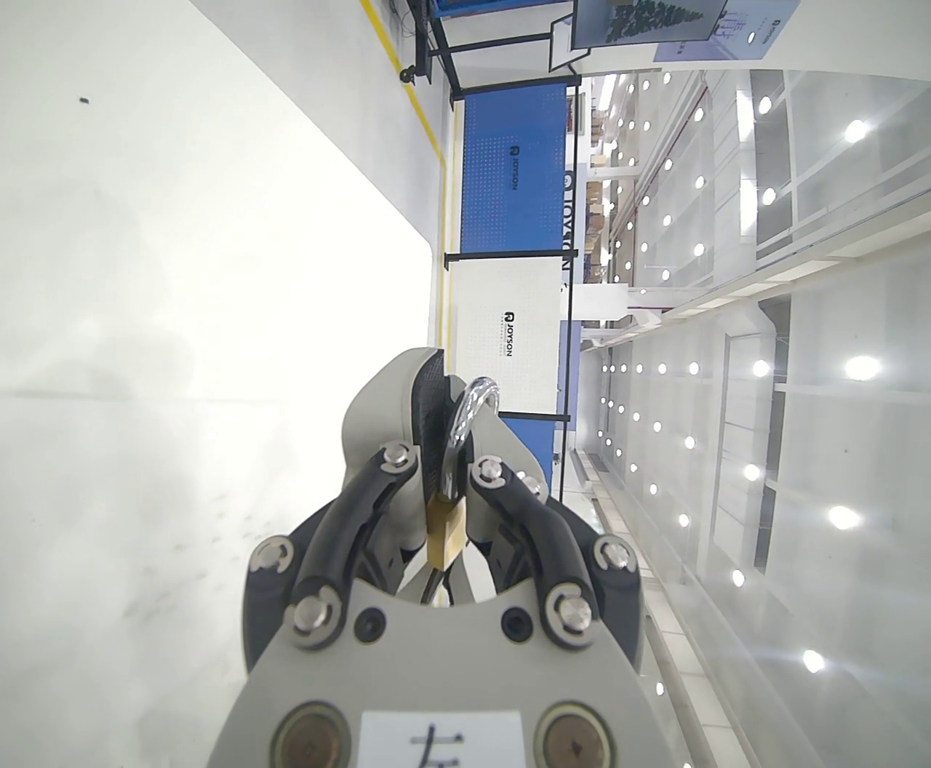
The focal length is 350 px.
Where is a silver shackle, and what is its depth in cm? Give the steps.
Location: (483, 390)
Edge pixels: (442, 496), (489, 378)
Size in the image = √((489 − 442)² + (496 − 378)²) = 127 px
Real size ≈ 4.3 cm
Depth = focal length × real size ÷ size in the image = 350 × 4.3 ÷ 127 = 11.9 cm
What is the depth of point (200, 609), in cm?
23.7
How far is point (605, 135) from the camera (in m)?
5.132
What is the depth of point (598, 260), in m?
5.719
